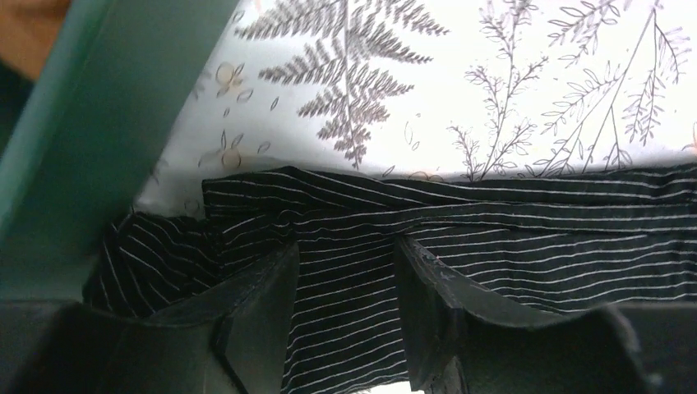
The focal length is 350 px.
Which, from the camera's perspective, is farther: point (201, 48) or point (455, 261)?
point (455, 261)

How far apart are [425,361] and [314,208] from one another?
0.083m

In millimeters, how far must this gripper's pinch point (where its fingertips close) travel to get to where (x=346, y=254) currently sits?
7

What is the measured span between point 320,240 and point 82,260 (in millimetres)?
87

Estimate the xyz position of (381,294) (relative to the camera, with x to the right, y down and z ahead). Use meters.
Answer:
(0.014, 0.042, 0.158)

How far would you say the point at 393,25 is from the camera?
13.9cm

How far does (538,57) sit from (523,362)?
14.2 centimetres

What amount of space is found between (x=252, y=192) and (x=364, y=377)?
0.316ft

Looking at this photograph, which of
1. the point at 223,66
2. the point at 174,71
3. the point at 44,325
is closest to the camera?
the point at 44,325

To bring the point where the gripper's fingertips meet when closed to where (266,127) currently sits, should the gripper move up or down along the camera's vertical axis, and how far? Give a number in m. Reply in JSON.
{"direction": "up", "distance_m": 0.049}

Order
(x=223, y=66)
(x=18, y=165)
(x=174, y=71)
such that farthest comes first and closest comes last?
(x=223, y=66) > (x=174, y=71) > (x=18, y=165)

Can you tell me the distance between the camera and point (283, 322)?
109mm

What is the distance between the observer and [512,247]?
0.155 meters

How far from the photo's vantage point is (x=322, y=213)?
0.488 feet

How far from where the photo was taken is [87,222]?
110 mm

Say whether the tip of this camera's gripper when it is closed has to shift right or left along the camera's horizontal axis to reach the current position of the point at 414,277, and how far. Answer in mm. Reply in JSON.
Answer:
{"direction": "right", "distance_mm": 20}

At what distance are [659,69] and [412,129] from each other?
109 mm

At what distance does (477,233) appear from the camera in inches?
6.11

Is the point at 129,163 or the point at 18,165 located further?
the point at 129,163

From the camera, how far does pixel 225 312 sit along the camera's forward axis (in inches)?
2.72

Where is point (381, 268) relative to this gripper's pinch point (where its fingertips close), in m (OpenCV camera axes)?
(0.016, 0.011, 0.008)

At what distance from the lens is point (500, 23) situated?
14.1 centimetres

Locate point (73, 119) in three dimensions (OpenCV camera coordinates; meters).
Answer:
(-0.055, -0.016, 0.069)

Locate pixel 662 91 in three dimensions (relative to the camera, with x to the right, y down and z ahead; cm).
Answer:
(13.6, -4.7, 15.2)

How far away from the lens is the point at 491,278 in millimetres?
156

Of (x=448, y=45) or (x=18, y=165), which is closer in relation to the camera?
(x=18, y=165)

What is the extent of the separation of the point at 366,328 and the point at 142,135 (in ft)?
0.380
